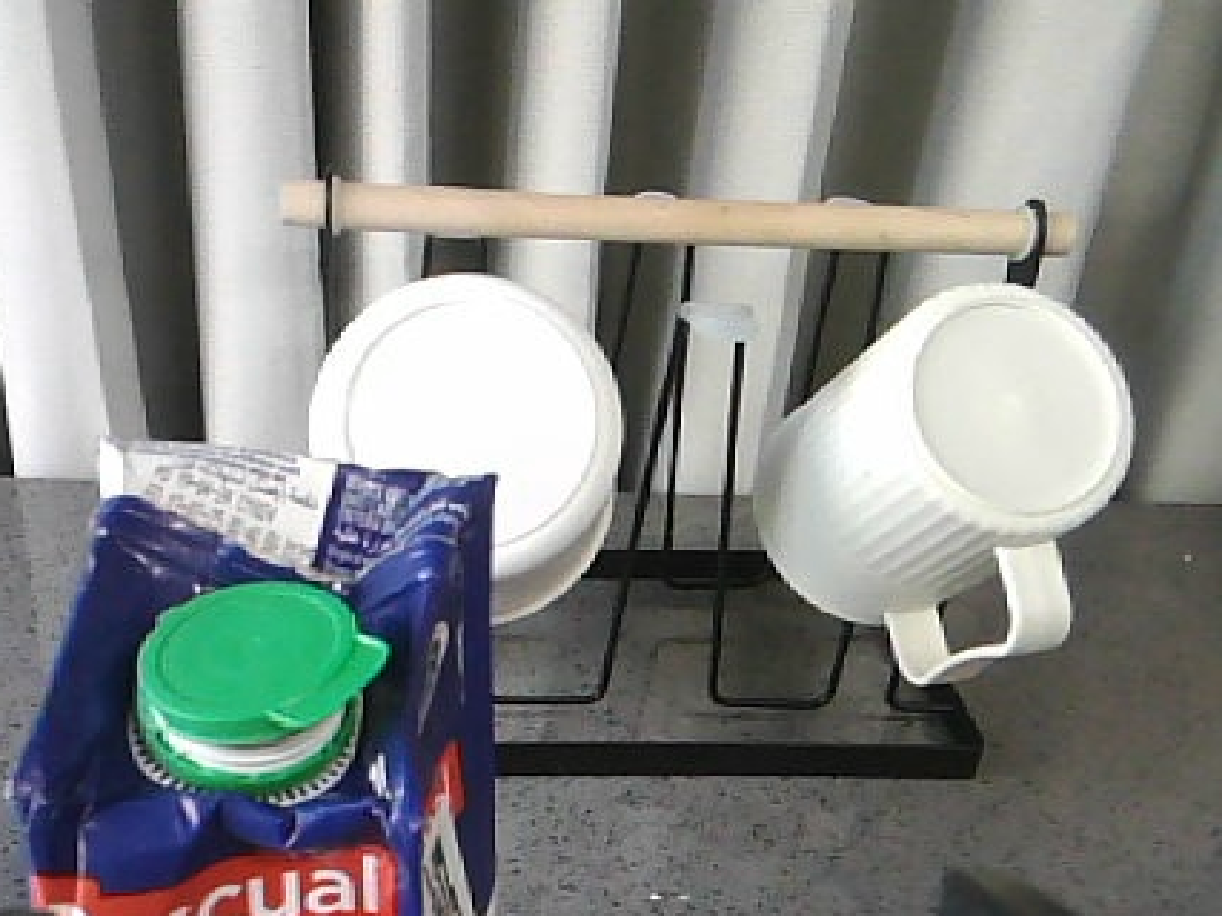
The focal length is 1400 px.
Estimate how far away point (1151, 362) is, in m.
0.665
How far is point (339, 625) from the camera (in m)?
0.194
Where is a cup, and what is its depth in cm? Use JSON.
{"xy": [940, 470], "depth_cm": 37.8}
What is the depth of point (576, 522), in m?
0.377
